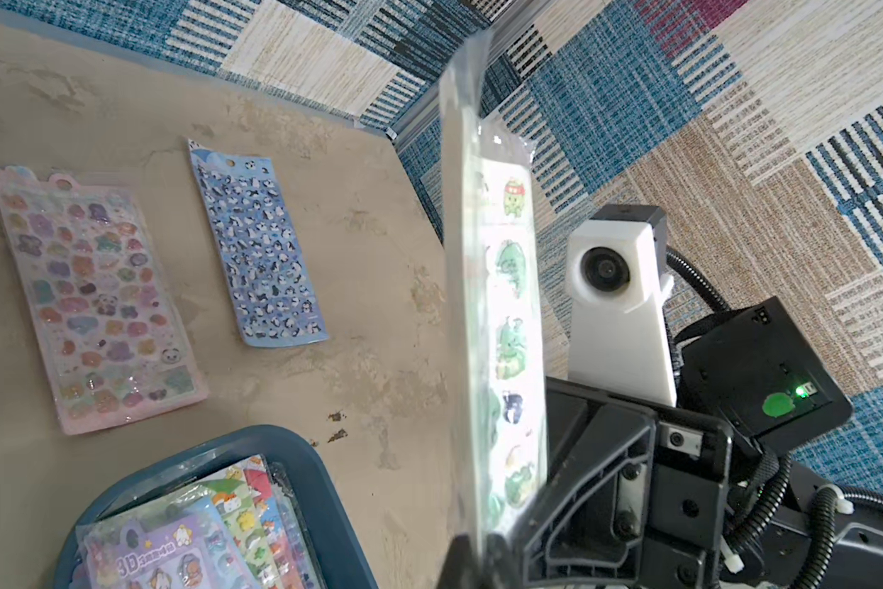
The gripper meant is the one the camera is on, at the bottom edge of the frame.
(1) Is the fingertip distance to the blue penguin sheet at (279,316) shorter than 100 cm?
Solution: Yep.
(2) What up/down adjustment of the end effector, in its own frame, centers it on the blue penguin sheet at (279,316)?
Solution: 15.1 cm down.
